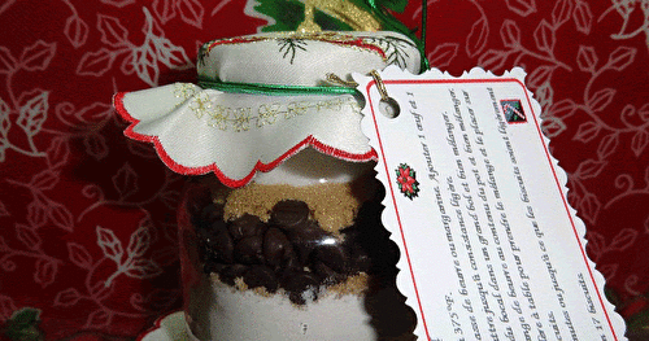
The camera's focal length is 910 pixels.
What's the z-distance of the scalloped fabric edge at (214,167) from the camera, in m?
Around 0.357m.
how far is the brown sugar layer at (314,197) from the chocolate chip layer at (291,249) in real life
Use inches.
Around 1.0in.
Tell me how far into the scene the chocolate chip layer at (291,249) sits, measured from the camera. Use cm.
Around 35.3cm.
